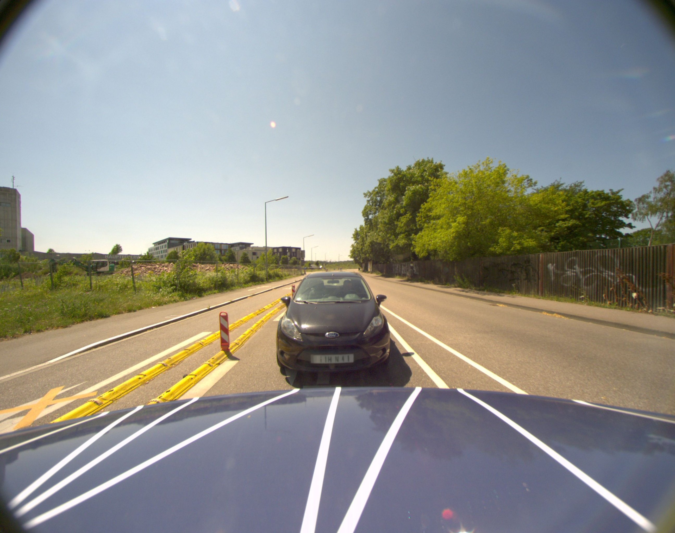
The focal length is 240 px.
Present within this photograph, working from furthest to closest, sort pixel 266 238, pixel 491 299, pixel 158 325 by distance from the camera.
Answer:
pixel 266 238
pixel 491 299
pixel 158 325

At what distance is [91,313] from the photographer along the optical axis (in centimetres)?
749

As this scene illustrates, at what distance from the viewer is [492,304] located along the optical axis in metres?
10.5

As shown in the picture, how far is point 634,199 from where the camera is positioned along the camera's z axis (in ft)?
163

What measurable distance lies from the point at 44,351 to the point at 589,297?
16172mm

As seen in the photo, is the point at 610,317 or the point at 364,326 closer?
the point at 364,326

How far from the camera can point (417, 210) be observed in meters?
23.8

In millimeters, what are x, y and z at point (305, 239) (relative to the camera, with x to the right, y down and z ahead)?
(-7536, -6765, 53140)

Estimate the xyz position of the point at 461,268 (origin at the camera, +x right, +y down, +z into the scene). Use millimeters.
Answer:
(8766, -56, 16945)

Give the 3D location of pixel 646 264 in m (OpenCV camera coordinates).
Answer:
(9.58, -0.15, 7.37)

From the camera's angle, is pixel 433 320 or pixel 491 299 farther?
pixel 491 299

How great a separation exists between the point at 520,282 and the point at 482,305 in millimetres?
3273

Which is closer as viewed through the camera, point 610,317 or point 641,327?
point 641,327

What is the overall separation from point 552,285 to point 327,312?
11.5 meters

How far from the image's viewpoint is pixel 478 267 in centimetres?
1509

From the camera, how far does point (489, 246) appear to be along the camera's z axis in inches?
612

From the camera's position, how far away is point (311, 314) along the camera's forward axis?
3.72 m

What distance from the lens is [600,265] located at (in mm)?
8584

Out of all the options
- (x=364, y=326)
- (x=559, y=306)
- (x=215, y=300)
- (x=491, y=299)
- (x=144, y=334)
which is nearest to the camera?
(x=364, y=326)

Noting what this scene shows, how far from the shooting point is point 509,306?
9.62 m

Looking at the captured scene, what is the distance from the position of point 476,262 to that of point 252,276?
1748cm

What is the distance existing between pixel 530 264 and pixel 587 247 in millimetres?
54366

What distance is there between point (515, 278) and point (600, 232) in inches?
1924
